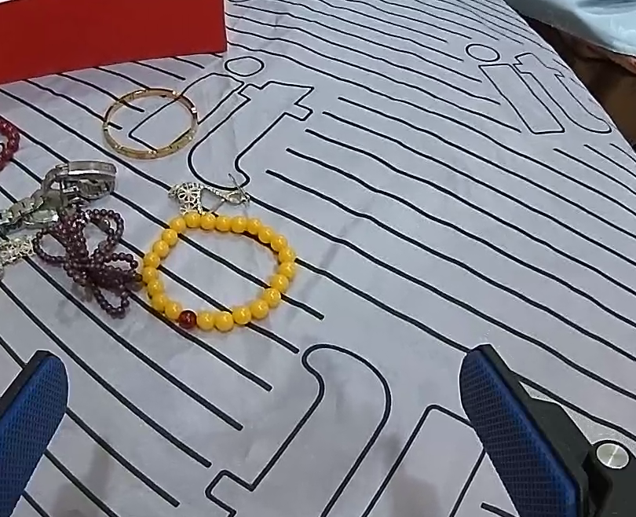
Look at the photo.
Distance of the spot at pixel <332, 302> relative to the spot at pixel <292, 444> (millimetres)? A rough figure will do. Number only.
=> 62
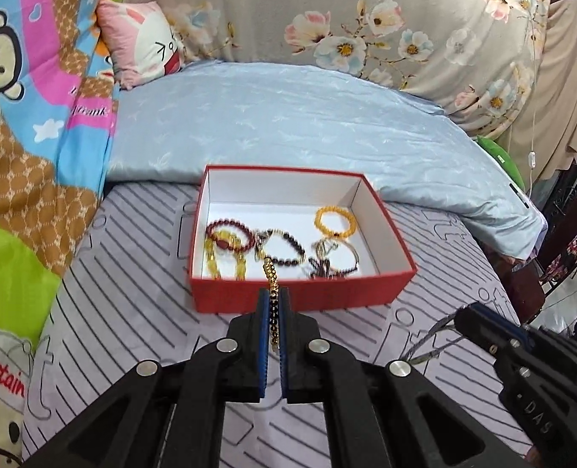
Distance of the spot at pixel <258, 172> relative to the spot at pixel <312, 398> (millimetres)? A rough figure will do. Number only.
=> 312
